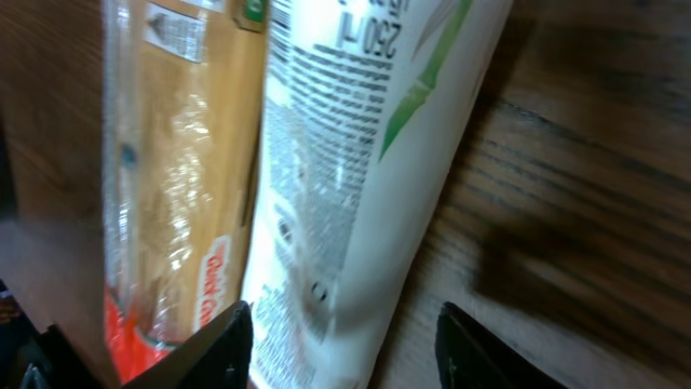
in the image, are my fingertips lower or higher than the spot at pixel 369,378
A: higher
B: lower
A

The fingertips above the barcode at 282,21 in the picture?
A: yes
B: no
B

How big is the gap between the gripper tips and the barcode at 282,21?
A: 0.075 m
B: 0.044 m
A

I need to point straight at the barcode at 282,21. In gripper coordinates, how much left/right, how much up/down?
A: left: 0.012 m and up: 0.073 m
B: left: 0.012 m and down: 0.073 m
A

